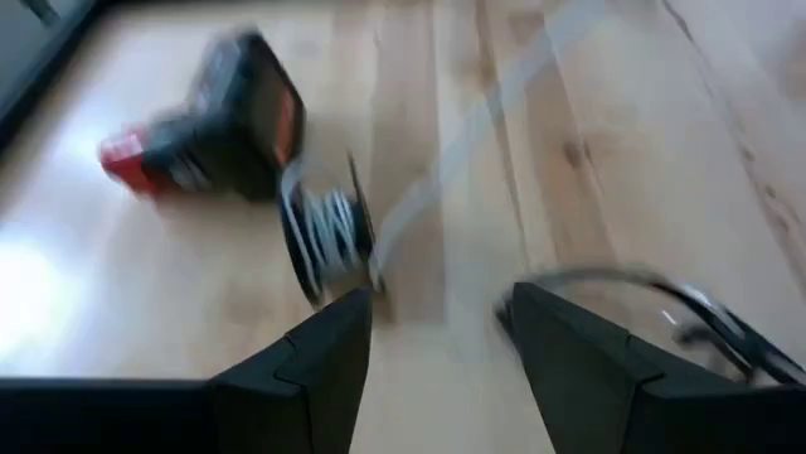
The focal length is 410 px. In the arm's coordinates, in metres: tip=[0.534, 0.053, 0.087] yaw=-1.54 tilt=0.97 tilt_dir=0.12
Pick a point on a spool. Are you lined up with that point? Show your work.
Spool: at (330, 240)
Where the gripper would land if lowered vertically: (456, 389)
Error right in the picture: about -0.050 m
Error up in the picture: about 0.056 m
Picture right, in the arm's axes = (cos(yaw), sin(yaw)) = (cos(-1.54), sin(-1.54)) = (0.031, -1.000)
Picture up, in the arm's axes = (-sin(yaw), cos(yaw)) = (1.000, 0.031)
Move = error right * picture right + error up * picture up = -0.050 * (0.031, -1.000) + 0.056 * (1.000, 0.031) = (0.054, 0.052) m
New position = tip + move = (0.534, 0.053) + (0.054, 0.052) = (0.588, 0.105) m
Distance to move = sqrt(0.054^2 + 0.052^2) = 0.075 m
Lined up (within 0.02 m)? 0.075 >= 0.02, so no
